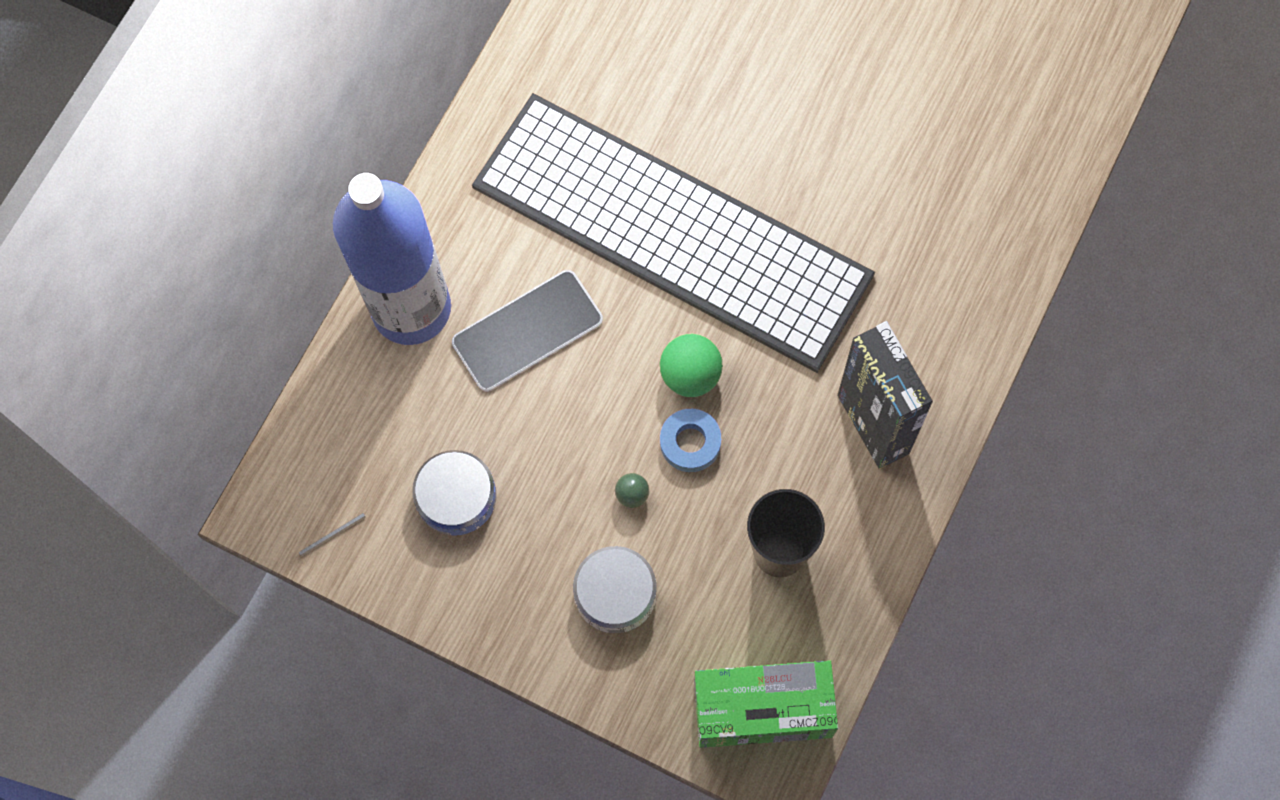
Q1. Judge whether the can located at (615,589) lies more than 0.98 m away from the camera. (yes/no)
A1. yes

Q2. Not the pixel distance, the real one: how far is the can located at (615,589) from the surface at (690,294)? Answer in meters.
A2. about 0.34 m

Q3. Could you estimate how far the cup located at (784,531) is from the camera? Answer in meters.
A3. about 1.91 m

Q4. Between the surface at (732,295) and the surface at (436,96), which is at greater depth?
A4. the surface at (436,96)

